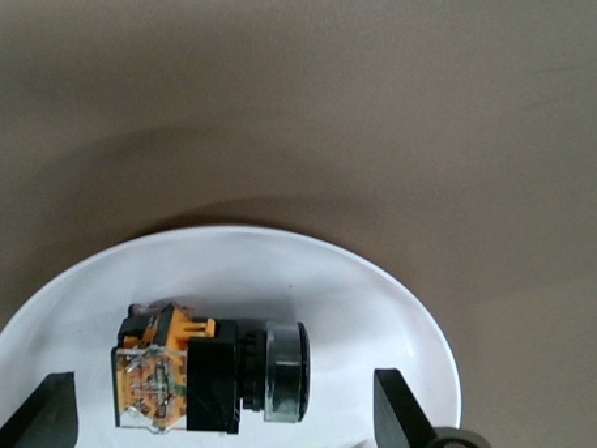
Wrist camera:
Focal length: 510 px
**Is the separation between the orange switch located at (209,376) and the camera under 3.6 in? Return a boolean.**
false

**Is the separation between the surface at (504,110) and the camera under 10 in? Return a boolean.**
true

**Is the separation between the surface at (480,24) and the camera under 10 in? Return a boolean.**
true

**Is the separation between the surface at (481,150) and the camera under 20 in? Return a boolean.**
true

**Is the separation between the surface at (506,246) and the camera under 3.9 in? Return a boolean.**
false

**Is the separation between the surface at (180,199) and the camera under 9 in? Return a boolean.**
true

